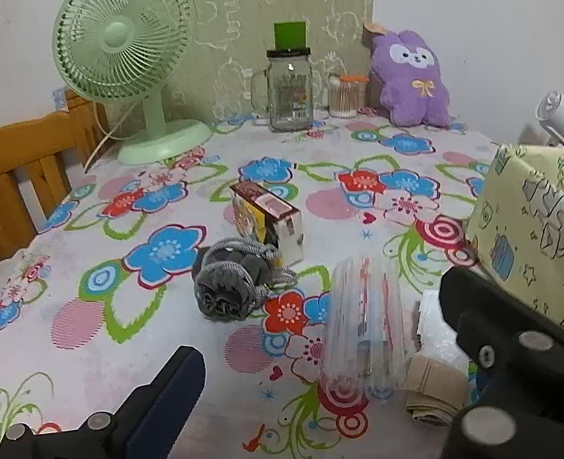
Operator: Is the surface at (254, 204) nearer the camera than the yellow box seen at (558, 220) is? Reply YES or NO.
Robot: NO
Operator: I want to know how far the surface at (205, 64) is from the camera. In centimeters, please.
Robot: 60.2 cm
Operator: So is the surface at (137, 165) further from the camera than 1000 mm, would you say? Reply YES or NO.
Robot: NO
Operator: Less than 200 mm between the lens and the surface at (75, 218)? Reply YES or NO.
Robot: NO
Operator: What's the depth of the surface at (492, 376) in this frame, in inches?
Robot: 2.2 in
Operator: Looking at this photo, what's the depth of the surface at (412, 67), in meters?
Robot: 0.529 m
